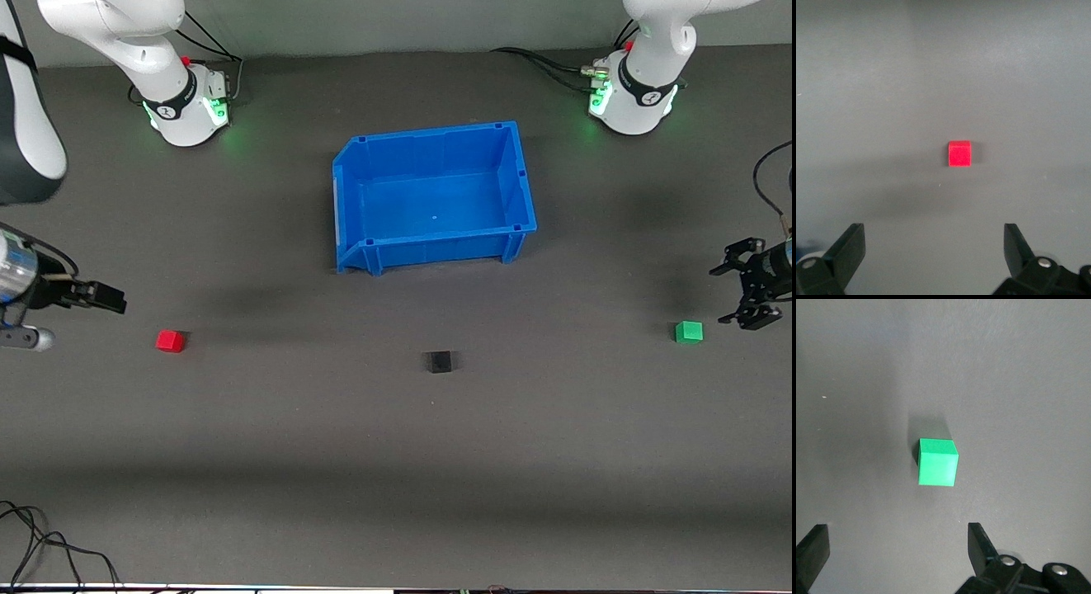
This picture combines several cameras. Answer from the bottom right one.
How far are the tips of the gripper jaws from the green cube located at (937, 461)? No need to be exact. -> The green cube located at (937, 461) is 3 in away.
